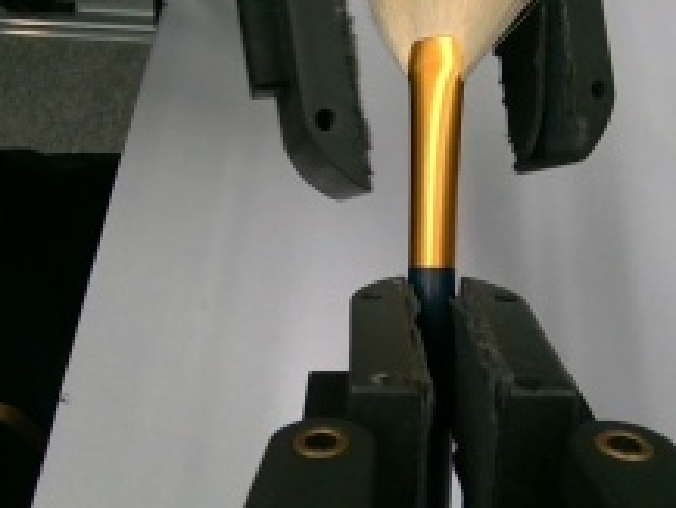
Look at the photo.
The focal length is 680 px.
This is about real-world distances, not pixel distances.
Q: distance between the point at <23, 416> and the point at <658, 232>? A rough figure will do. Around 32 centimeters.
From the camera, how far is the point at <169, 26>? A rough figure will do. Around 33 centimeters.
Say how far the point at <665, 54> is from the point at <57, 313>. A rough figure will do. Around 34 centimeters.
